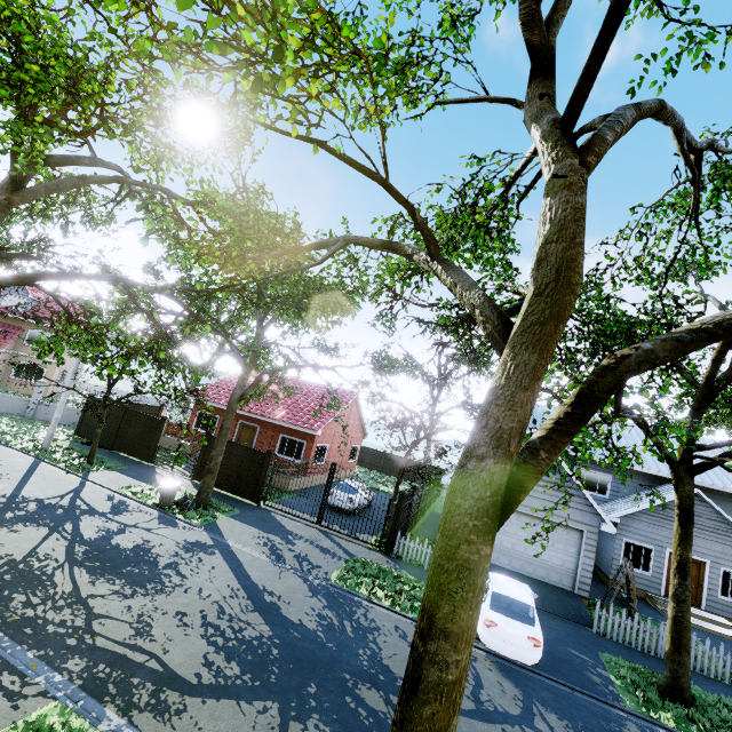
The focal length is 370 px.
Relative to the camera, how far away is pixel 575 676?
998 cm

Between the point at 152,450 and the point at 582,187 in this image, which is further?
the point at 152,450

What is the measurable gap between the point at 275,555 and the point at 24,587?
670 centimetres

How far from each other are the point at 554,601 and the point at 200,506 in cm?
1453

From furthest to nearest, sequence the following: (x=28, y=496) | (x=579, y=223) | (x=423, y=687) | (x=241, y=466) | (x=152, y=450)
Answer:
(x=152, y=450), (x=241, y=466), (x=28, y=496), (x=579, y=223), (x=423, y=687)

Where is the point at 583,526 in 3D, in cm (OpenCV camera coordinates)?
(901, 664, 1513)

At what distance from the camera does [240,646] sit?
25.7 ft

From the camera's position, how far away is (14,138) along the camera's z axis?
6473 mm

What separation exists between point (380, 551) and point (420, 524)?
7.37 m

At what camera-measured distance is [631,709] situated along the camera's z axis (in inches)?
362

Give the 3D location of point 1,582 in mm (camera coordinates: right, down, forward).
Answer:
(-7877, 4687, 7914)

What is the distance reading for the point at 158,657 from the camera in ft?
22.9

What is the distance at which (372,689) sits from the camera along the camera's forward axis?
7566 millimetres

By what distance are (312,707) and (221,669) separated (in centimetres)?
189

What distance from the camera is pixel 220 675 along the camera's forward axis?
22.7ft

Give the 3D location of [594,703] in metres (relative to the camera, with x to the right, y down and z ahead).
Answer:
(5.65, 8.36, 9.05)

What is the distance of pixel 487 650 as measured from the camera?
10.1 meters

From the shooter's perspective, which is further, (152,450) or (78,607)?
(152,450)

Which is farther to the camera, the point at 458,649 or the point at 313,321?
the point at 313,321

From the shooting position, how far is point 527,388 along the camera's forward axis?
296 centimetres

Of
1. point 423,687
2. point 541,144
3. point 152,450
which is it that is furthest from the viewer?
point 152,450

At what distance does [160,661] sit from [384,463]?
1303 inches

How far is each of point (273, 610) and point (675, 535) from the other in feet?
38.2
